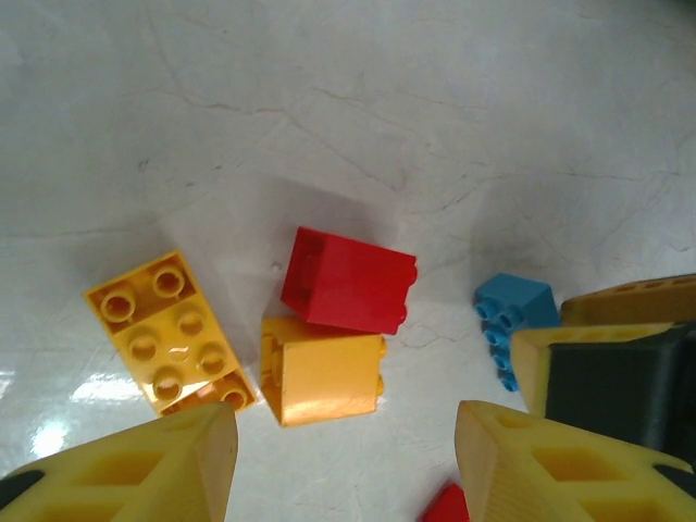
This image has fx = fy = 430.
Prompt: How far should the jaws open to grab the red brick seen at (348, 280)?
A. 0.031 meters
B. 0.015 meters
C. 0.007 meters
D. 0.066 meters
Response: A

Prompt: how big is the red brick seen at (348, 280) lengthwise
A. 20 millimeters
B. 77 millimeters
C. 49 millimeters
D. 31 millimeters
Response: C

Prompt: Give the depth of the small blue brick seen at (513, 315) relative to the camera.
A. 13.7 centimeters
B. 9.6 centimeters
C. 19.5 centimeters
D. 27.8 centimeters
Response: C

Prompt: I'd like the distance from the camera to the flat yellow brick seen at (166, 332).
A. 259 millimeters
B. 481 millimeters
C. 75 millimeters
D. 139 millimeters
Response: D

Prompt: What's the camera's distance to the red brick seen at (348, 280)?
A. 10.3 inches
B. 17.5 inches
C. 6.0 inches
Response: C

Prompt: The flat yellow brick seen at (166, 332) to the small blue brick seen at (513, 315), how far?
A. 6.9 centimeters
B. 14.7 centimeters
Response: B

